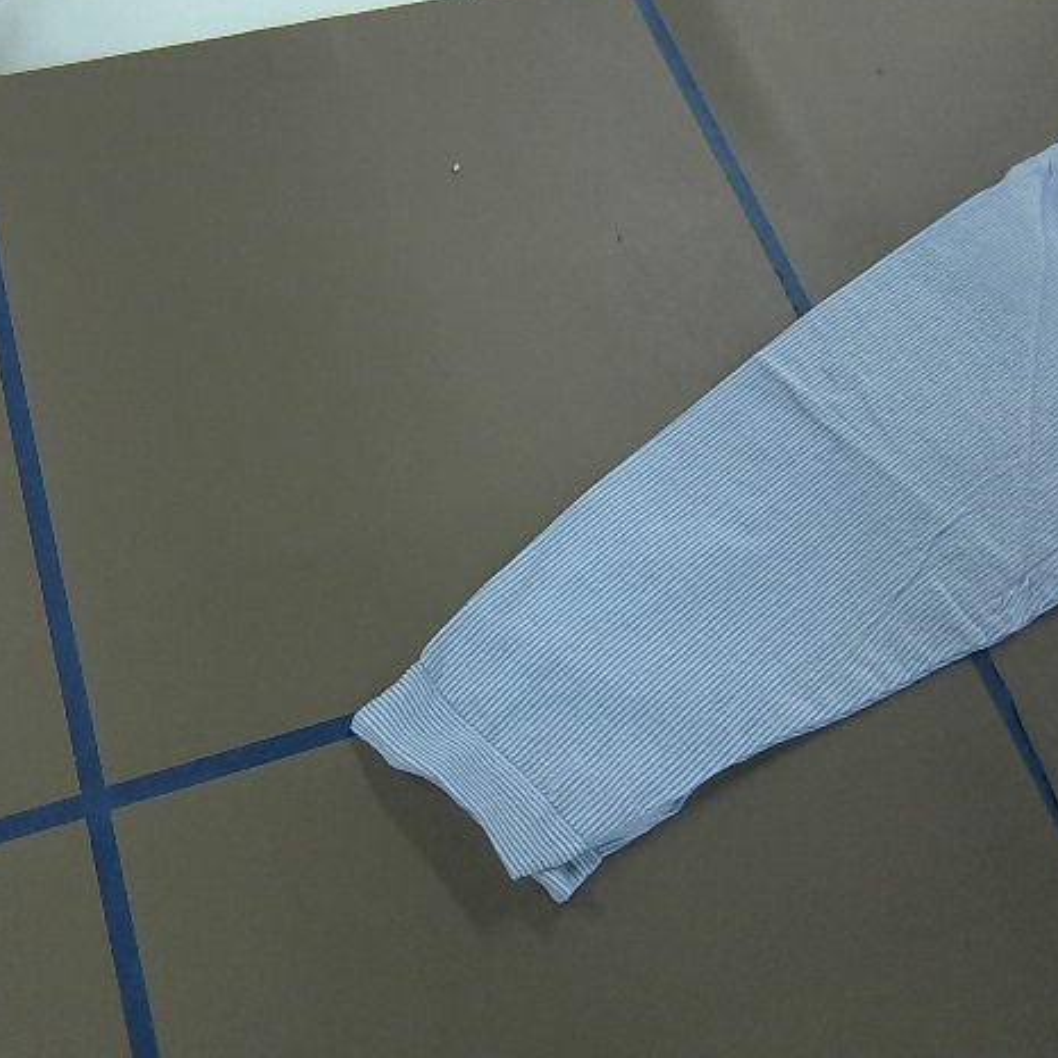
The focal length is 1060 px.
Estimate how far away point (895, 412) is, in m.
0.539
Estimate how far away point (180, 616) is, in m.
0.473
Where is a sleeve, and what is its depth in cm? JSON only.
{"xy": [922, 466], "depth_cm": 52.8}
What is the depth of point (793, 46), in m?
0.632
